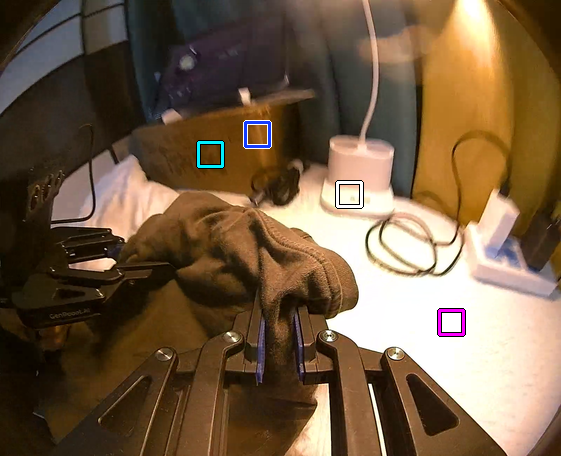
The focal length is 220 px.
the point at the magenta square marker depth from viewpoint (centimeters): 14.7
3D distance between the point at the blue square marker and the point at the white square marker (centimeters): 14.4
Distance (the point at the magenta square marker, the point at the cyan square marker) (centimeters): 35.7
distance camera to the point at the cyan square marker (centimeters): 28.2
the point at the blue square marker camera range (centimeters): 24.4
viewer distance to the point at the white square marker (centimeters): 27.8
